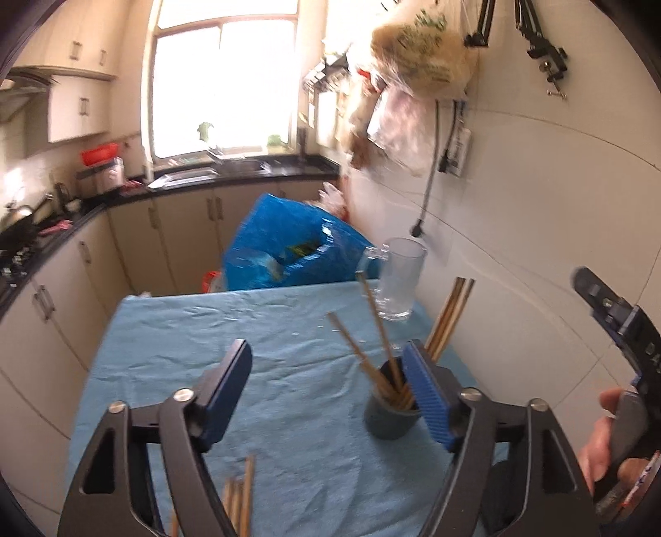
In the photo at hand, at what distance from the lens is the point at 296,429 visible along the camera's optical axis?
0.299 m

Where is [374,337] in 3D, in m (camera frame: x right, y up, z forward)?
(0.085, -0.113, 0.457)

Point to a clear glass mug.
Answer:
[399, 279]

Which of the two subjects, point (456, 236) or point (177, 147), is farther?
point (177, 147)

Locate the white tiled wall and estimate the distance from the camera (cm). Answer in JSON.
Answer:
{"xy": [537, 207], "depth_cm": 31.8}

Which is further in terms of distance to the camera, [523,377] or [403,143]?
[403,143]

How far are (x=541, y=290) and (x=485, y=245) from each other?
0.167 m

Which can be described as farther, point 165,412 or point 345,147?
point 345,147

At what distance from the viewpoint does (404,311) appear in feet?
1.642

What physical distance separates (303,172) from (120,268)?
4.355 ft

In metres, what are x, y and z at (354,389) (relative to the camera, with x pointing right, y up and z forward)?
(0.041, -0.174, 0.362)

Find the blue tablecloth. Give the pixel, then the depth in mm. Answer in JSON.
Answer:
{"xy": [207, 331], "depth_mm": 436}

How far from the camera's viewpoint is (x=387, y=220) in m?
0.892

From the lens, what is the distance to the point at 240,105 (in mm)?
1485

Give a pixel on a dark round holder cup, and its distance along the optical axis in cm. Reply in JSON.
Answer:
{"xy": [391, 417], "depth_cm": 25.0}

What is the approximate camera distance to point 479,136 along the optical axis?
410mm

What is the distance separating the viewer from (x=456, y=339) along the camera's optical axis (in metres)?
0.575

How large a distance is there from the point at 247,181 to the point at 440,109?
1.057 meters

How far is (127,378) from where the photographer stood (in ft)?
1.015

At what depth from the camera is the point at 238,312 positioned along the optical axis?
48.5 cm

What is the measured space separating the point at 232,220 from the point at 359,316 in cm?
111.0

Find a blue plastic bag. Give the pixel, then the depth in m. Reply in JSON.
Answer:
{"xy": [289, 252], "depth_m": 0.830}
